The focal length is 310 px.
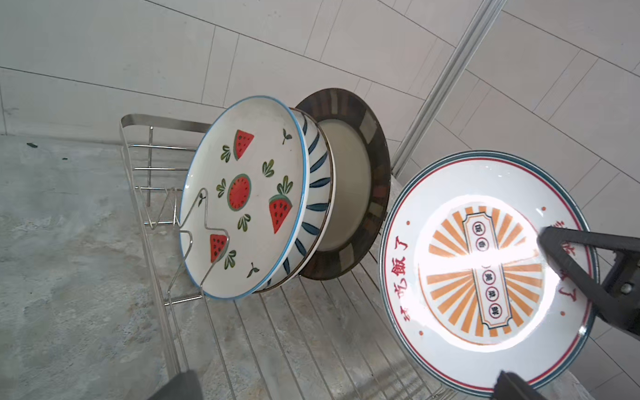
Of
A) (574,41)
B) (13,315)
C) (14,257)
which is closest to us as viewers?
(13,315)

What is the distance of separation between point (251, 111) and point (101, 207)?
220 mm

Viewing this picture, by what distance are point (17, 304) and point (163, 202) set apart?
0.607 feet

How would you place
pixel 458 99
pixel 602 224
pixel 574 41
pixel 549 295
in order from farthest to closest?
pixel 458 99 → pixel 574 41 → pixel 602 224 → pixel 549 295

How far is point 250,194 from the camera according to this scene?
0.347 meters

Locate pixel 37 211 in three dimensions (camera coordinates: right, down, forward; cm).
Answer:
(-31.1, 1.2, 37.3)

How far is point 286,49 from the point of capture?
57.3 centimetres

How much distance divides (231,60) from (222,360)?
0.435 metres

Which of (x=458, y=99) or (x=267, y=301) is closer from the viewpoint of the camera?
(x=267, y=301)

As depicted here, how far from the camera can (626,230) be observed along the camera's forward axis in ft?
1.726

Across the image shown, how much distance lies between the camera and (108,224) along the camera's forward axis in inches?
15.51

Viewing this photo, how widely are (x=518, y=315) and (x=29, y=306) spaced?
1.399 ft

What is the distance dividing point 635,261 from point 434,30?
0.625m

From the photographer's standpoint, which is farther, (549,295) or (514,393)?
(549,295)

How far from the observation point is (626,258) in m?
0.218

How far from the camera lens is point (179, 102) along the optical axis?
546 mm

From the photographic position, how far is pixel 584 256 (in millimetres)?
236

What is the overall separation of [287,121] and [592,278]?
0.298 meters

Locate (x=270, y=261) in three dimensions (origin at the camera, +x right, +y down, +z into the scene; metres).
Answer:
(-0.046, 0.056, 0.299)

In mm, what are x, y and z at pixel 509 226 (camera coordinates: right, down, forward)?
(163, 22, 253)

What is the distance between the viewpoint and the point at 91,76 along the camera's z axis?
18.44 inches

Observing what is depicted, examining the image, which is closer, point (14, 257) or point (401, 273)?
point (401, 273)

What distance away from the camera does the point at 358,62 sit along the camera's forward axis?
0.659 metres
